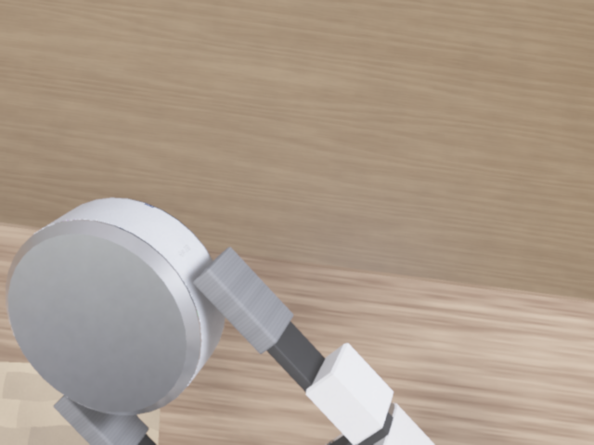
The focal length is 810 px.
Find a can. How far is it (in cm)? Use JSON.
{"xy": [113, 306], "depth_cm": 30.7}
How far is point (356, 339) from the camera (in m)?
0.43
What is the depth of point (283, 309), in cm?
31.6
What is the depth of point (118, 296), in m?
0.30
